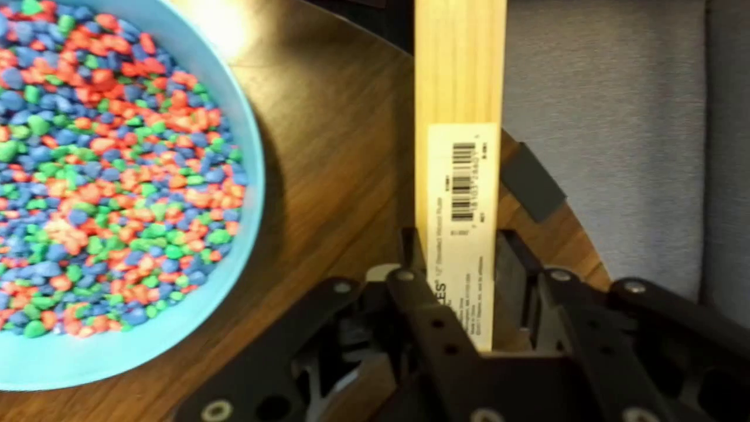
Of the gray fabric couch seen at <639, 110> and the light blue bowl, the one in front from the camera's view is the light blue bowl.
